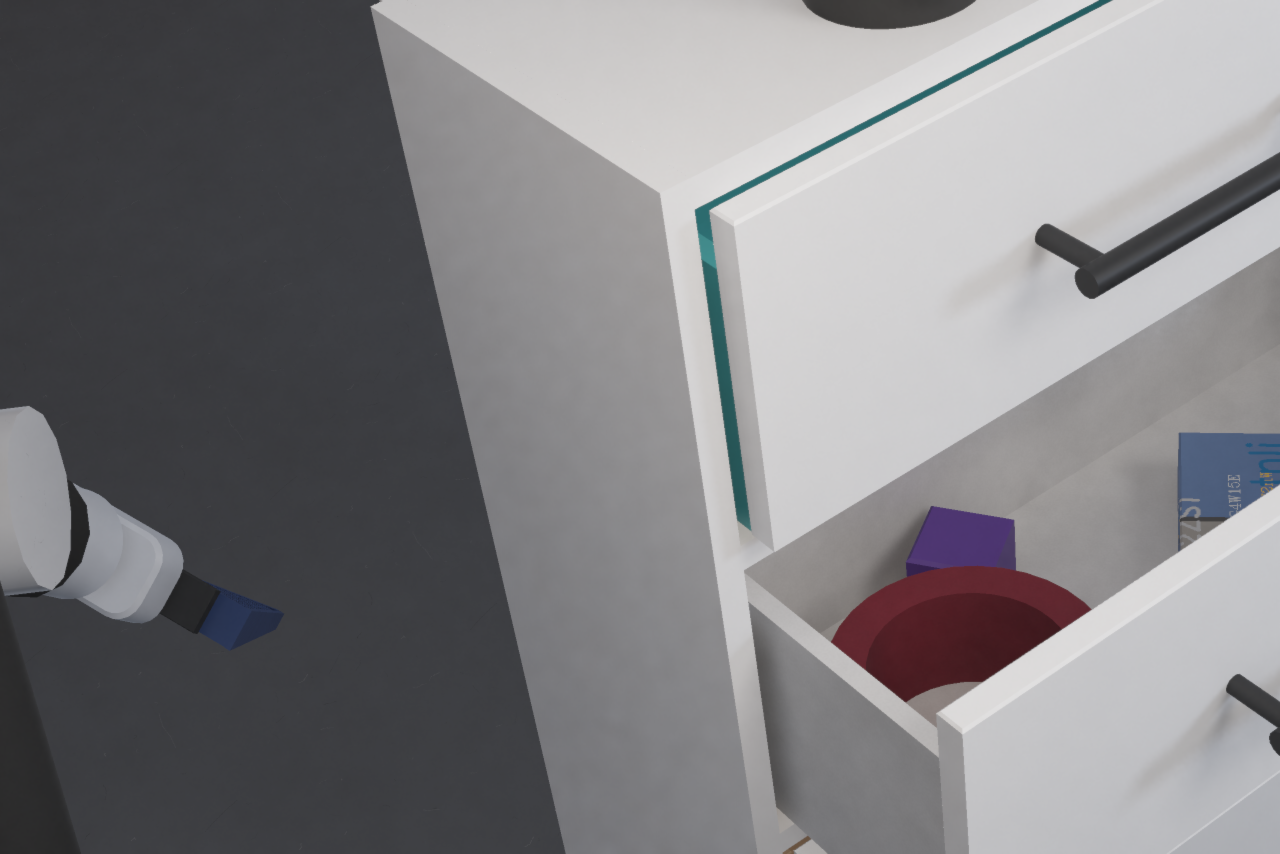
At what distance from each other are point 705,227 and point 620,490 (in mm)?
153

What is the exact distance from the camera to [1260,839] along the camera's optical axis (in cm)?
103.9

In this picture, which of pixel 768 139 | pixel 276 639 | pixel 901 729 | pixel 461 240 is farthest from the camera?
pixel 276 639

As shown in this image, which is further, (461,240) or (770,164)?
(461,240)

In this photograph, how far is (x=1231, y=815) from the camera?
1.010 meters

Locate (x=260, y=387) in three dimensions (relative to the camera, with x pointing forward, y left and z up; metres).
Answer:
(1.598, 0.274, 0.029)

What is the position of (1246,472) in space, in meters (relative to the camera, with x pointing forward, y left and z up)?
(0.899, -0.246, -0.018)

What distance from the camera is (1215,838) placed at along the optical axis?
1.011 meters

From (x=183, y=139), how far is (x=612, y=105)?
1.277 meters

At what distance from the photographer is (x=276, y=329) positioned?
5.420 ft

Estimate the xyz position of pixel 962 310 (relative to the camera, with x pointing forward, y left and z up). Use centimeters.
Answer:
(72.6, -10.6, 3.8)

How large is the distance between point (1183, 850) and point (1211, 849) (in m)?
0.023

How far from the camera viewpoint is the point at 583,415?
30.06 inches

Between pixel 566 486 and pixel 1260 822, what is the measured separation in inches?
16.52

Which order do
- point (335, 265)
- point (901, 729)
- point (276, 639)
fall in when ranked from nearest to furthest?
point (901, 729) < point (276, 639) < point (335, 265)

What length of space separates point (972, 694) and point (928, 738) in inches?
1.15

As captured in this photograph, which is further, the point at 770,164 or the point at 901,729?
the point at 901,729

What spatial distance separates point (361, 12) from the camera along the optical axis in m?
2.030

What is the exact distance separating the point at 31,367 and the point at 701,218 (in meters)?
0.914

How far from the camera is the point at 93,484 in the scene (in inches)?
60.42

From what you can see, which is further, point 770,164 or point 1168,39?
point 1168,39

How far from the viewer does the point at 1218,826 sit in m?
1.007

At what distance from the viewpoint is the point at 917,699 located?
863 mm
